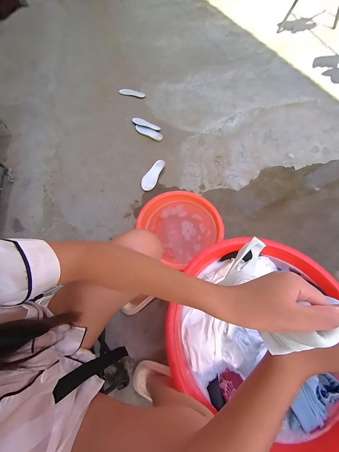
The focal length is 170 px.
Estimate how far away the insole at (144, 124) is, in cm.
118.7
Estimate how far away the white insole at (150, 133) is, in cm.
115.8
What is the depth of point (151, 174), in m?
0.96
